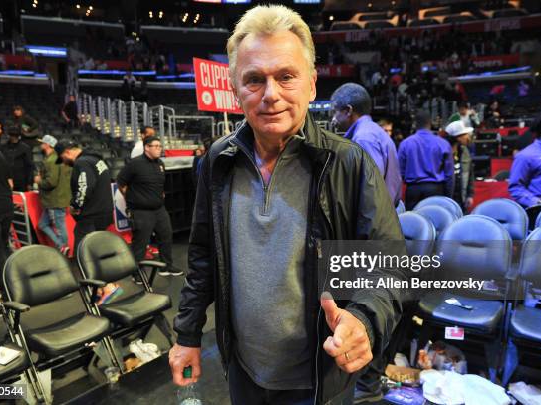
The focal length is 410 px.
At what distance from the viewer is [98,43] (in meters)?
25.4

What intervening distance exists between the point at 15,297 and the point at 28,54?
73.9ft

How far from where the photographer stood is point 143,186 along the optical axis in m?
4.74

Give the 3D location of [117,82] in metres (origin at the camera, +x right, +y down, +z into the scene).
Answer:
(-8.36, -6.57, 22.41)

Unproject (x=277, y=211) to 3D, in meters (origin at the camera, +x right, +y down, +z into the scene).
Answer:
(0.02, 0.02, 1.03)

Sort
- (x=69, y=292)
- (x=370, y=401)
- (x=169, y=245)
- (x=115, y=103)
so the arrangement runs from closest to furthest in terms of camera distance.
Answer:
1. (x=370, y=401)
2. (x=69, y=292)
3. (x=169, y=245)
4. (x=115, y=103)

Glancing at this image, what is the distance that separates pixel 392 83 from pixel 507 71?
528 cm

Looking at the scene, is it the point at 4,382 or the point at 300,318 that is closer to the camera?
the point at 300,318

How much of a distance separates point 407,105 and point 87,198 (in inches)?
643

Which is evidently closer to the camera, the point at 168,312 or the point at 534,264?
the point at 534,264

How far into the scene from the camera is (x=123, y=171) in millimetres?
4743

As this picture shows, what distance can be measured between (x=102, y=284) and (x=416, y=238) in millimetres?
2291

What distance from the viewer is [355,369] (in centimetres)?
80

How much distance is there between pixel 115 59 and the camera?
79.2 feet

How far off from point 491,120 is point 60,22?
23.9 meters

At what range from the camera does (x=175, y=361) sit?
1.19 meters

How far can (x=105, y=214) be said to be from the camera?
4712mm

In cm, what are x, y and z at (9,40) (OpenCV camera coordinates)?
(-1384, -861, 2170)

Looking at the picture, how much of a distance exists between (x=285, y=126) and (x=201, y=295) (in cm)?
57

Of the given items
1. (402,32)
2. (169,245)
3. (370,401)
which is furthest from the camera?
(402,32)

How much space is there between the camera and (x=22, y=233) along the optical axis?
218 inches

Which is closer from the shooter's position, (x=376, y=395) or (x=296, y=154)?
(x=296, y=154)

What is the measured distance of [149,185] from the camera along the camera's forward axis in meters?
4.76
